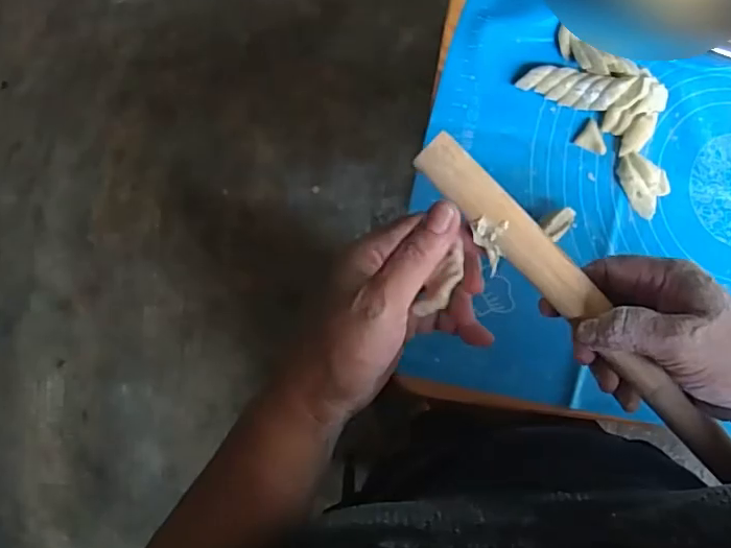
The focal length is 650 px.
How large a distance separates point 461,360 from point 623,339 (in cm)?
18.6

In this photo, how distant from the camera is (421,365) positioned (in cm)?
46.5

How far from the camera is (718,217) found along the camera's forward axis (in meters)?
0.451

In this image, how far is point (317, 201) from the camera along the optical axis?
1.265 metres

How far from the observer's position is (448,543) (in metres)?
0.230

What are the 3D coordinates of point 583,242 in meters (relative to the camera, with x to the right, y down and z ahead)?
(0.162, -0.025, 0.462)

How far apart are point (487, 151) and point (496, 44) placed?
0.290ft

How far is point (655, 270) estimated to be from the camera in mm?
311

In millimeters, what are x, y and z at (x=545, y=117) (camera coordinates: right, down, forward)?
(133, -121, 467)

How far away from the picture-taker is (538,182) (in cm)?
46.7

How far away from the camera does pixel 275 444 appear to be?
30.7 centimetres

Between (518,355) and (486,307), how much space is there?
43 mm

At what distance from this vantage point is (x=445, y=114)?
0.477 metres

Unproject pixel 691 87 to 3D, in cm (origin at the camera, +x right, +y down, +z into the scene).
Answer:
(25.6, -15.8, 45.6)

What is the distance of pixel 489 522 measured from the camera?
0.243m
